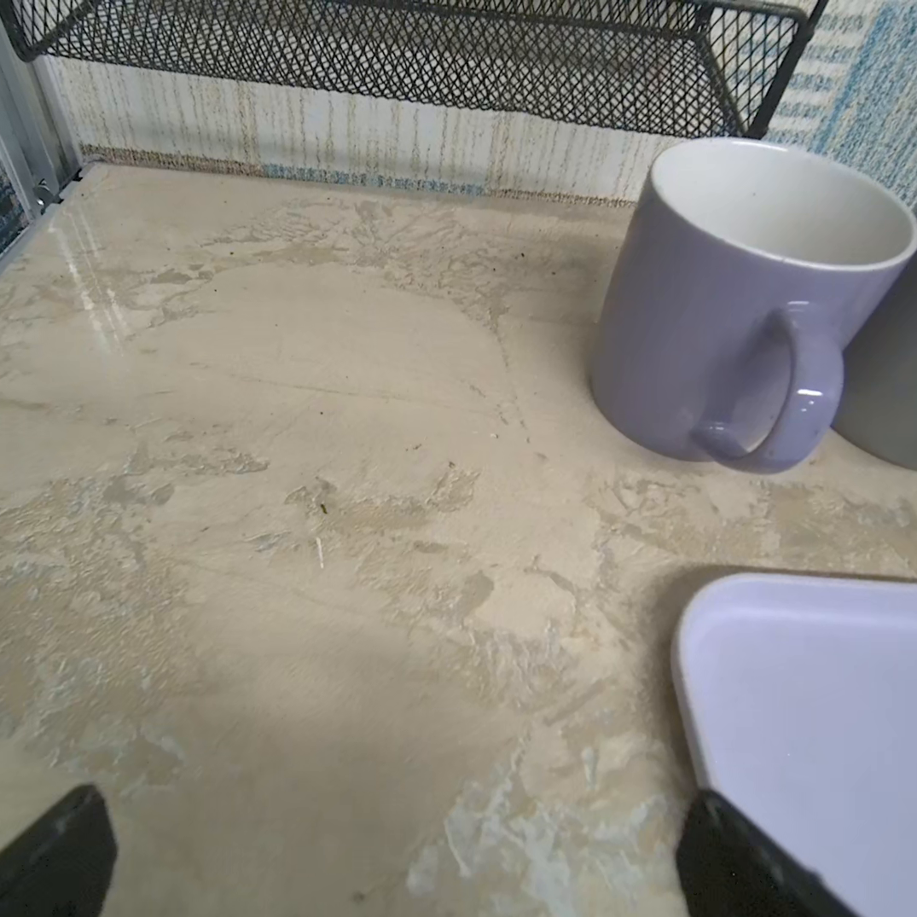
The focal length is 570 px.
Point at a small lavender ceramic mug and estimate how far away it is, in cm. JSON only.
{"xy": [789, 279], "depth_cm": 17.1}
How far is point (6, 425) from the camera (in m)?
0.231
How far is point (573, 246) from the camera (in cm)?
33.7
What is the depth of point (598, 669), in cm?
18.1
